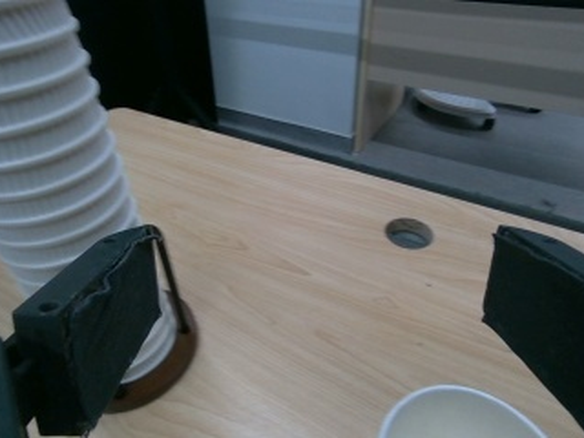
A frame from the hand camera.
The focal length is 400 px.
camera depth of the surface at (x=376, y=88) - 167.6 centimetres
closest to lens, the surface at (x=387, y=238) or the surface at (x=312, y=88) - the surface at (x=387, y=238)
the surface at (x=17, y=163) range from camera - 16.7 centimetres
